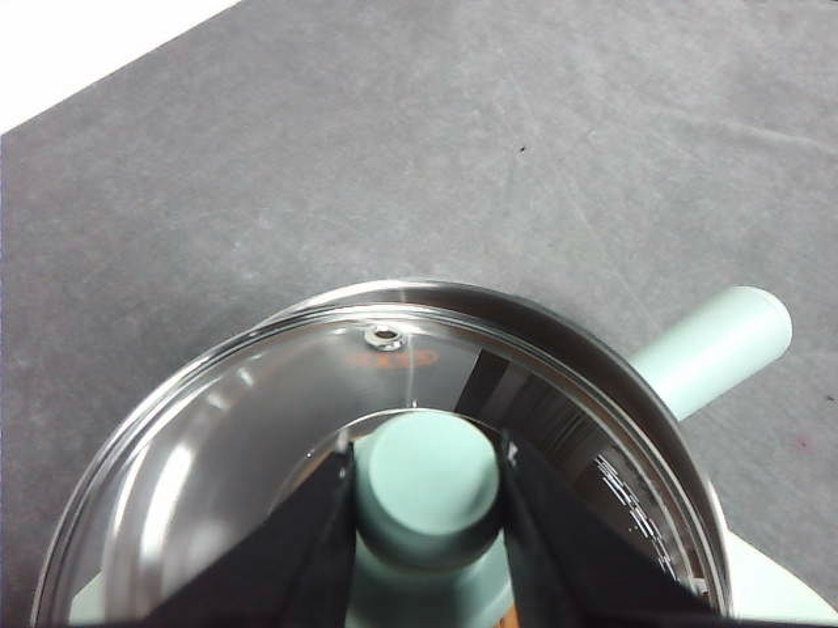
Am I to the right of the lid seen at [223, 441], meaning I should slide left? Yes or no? yes
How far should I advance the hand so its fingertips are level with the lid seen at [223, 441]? 3.7 centimeters
